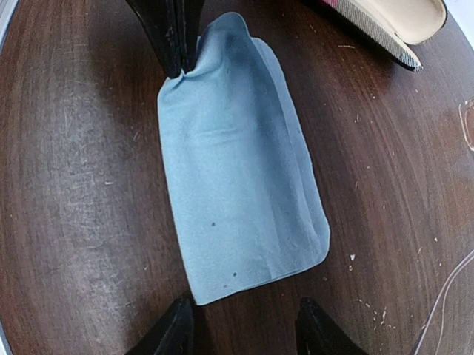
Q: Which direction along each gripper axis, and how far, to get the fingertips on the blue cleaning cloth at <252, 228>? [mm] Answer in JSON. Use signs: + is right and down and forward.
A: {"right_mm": 4, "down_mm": -20, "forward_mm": 30}
